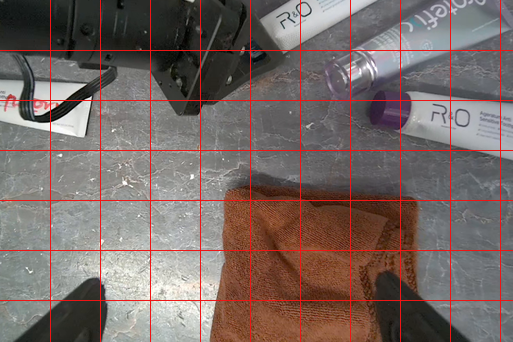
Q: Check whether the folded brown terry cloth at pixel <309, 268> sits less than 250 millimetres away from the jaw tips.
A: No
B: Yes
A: B: Yes
